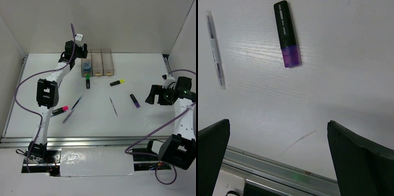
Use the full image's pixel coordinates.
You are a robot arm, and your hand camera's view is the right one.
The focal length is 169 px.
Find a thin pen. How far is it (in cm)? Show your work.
Location: (214, 49)
Opposite edges: (207, 10), (223, 88)
Size in the image = sqrt((223 - 207)^2 + (88 - 10)^2) = 80 px
True size ≈ 15.5 cm
Distance from the camera = focal length * true size / size in the image = 169 * 15.5 / 80 = 32.7 cm
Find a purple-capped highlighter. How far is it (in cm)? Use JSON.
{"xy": [287, 34], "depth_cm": 27.4}
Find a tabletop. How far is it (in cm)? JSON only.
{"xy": [358, 64], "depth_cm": 26.0}
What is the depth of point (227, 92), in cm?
35.1
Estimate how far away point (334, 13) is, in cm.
25.7
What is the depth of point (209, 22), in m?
0.330
